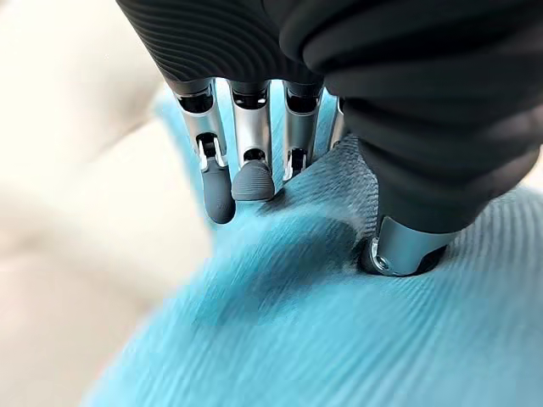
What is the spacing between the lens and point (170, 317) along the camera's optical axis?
0.292 feet

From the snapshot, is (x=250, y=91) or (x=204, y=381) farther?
(x=250, y=91)

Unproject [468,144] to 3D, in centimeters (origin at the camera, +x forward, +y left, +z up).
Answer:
(5.1, -3.6, 1.4)

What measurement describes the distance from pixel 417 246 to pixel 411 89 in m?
0.049

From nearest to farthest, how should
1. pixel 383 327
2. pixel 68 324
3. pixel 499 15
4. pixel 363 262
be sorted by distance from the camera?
1. pixel 499 15
2. pixel 383 327
3. pixel 363 262
4. pixel 68 324

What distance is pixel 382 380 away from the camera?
0.065 metres

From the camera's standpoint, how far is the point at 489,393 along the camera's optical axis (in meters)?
0.063

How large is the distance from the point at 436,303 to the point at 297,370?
0.044m

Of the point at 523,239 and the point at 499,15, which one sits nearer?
the point at 499,15

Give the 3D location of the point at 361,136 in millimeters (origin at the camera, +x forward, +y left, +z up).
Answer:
(66, -21, 20)

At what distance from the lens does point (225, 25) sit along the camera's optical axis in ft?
0.215

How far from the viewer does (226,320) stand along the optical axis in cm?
8.4

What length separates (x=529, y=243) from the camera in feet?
0.281

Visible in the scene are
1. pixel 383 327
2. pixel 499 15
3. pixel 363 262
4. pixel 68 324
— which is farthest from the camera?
pixel 68 324

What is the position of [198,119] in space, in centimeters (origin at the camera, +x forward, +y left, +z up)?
(11.5, 3.4, 4.3)

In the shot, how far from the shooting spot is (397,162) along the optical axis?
63mm

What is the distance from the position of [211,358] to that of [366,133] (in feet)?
0.245

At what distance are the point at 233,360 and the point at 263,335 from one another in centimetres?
1.1

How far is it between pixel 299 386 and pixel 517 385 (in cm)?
5.2

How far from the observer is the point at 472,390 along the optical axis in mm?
63

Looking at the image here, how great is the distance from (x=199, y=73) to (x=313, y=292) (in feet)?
0.261

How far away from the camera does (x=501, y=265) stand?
84mm

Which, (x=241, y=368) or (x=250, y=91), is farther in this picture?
(x=250, y=91)
